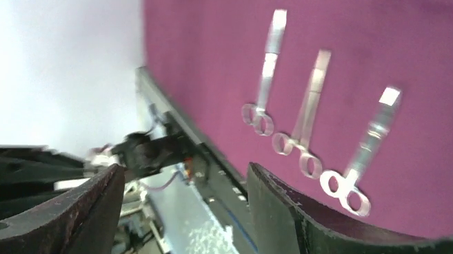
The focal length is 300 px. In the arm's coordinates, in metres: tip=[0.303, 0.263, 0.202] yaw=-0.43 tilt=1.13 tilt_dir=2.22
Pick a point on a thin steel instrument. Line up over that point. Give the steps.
Thin steel instrument: pixel (378, 127)
Where the gripper would land: (399, 106)
Gap right in the image ~ -0.011 m
Gap up in the image ~ -0.022 m
Image right, in the arm's axes = (cos(yaw), sin(yaw)) = (cos(-0.43), sin(-0.43)) = (0.909, -0.417)
Image up, in the arm's axes = (-sin(yaw), cos(yaw)) = (0.417, 0.909)
Move = gap right * image right + gap up * image up = -0.011 * (0.909, -0.417) + (-0.022) * (0.417, 0.909) = (-0.019, -0.015) m
New position = tip + move = (0.303, 0.263) + (-0.019, -0.015) = (0.284, 0.248) m
Length of the move = sqrt((-0.019)**2 + (-0.015)**2) = 0.024 m
Lined up to begin with (within 0.02 m)? 0.024 >= 0.02, so no
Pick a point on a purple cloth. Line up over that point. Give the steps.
Purple cloth: pixel (393, 12)
Where the gripper would land: (399, 106)
Gap right in the image ~ -0.022 m
Gap up in the image ~ 0.068 m
Image right, in the arm's axes = (cos(yaw), sin(yaw)) = (cos(-0.43), sin(-0.43)) = (0.909, -0.417)
Image up, in the arm's axes = (-sin(yaw), cos(yaw)) = (0.417, 0.909)
Move = gap right * image right + gap up * image up = -0.022 * (0.909, -0.417) + 0.068 * (0.417, 0.909) = (0.008, 0.071) m
New position = tip + move = (0.303, 0.263) + (0.008, 0.071) = (0.311, 0.334) m
Length of the move = sqrt(0.008**2 + 0.071**2) = 0.071 m
Lined up to begin with (within 0.02 m)? 0.071 >= 0.02, so no
